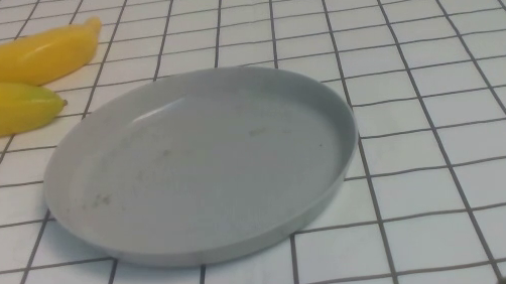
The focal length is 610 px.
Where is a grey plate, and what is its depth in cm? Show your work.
Position in the image: (199, 168)
Edges: (46, 193), (356, 141)
Size in pixels = √((356 - 46)² + (193 - 141)²) = 314 px
Physical size ≈ 18.6 cm
Distance from the camera = focal length × physical size / size in pixels = 610 × 18.6 / 314 = 36.1 cm
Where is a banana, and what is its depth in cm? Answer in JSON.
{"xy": [41, 57], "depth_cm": 48.1}
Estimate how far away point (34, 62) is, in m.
0.48
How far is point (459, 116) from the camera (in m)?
0.41
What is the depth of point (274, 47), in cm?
51.1
